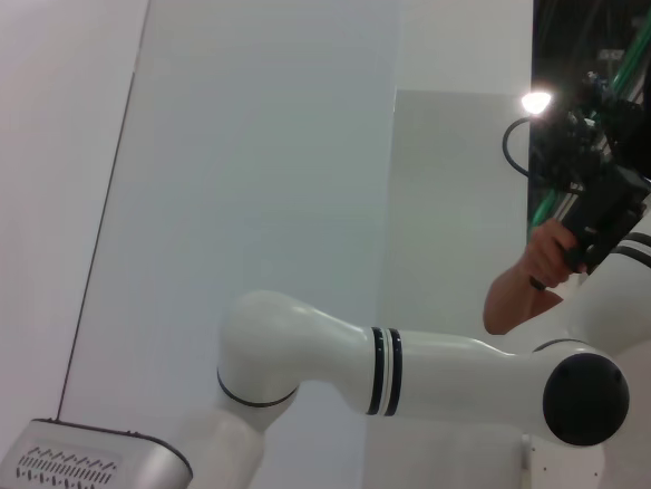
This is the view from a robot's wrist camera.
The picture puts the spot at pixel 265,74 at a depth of 102.0 centimetres.
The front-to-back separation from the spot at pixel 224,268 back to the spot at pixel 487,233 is 99.9 centimetres.
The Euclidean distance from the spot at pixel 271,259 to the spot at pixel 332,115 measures 23.9 centimetres.
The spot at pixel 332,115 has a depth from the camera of 100.7 centimetres.
